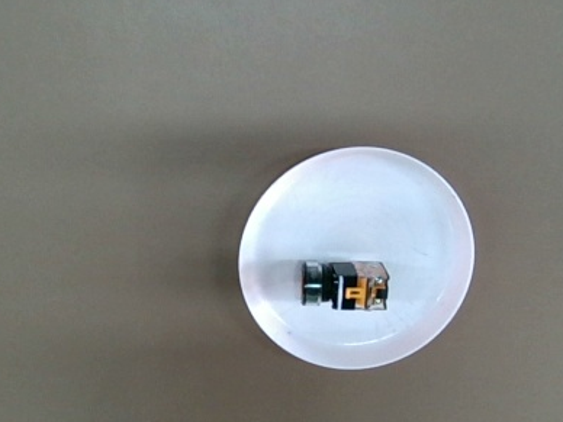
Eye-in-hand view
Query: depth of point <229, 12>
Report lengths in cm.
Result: Looks like 40.9 cm.
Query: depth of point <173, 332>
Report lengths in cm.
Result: Looks like 46.6 cm.
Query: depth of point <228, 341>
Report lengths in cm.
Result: Looks like 47.0 cm.
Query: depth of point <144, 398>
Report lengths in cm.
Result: Looks like 48.0 cm.
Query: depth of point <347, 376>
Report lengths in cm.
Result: Looks like 48.3 cm.
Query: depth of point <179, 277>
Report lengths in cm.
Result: Looks like 45.5 cm.
